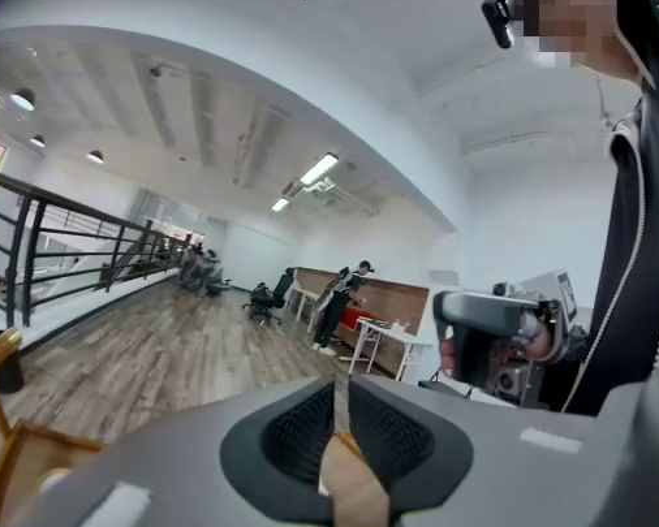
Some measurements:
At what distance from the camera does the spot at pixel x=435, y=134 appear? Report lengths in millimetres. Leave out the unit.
1757
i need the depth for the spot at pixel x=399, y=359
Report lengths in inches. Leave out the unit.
94.6
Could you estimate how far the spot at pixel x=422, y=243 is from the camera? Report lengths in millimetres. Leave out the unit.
2656
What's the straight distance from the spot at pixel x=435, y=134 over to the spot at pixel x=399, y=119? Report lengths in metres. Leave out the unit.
0.575
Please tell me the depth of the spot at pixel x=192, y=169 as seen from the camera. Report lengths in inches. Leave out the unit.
197.3
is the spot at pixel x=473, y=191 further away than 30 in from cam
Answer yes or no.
Yes.
